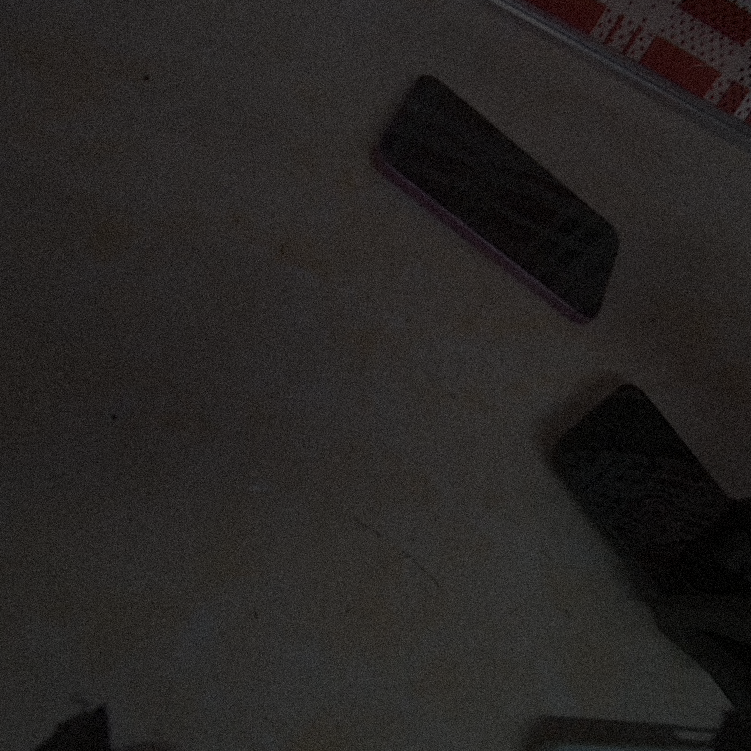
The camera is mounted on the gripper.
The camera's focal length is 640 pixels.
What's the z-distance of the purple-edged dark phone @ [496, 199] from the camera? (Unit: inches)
13.4 in
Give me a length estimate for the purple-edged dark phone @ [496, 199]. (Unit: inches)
5.7 in
